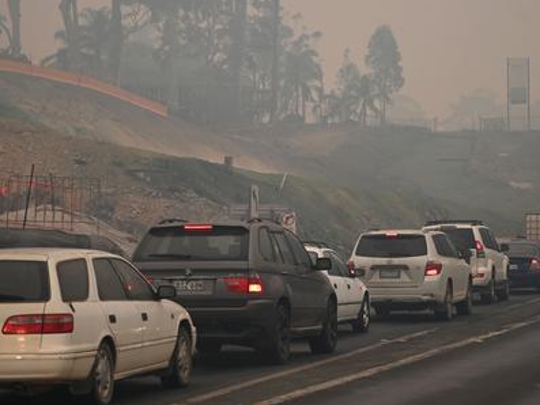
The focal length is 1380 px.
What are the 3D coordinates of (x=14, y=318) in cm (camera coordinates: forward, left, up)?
(1276, 234, -107)

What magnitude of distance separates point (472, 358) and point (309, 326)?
238cm

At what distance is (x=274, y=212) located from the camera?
1648 inches

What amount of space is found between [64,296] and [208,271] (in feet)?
16.9

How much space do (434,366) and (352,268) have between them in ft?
28.3

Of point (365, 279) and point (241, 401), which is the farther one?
point (365, 279)

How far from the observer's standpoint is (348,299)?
81.2 ft

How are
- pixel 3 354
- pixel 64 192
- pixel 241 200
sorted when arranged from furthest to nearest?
pixel 241 200 → pixel 64 192 → pixel 3 354

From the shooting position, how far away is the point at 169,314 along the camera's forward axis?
15.4 meters

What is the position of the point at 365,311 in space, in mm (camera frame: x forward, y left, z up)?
(25846, -1783, -2050)

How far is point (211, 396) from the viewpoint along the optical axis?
14858 mm

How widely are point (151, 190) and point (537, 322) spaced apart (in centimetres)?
3730

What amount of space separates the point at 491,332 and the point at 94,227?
26.1 meters

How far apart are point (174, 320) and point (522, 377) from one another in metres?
4.47

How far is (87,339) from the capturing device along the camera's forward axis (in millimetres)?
13083

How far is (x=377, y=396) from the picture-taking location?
1484 centimetres

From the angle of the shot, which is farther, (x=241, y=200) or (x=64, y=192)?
(x=241, y=200)

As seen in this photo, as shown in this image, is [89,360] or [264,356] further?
[264,356]

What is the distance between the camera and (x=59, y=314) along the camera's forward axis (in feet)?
42.1

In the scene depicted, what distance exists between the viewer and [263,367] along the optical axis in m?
18.5

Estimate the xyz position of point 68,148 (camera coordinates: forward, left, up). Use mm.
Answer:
(66040, 9579, 2560)

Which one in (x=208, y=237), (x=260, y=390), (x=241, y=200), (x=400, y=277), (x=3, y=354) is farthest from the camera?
(x=241, y=200)

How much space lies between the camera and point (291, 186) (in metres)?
77.9
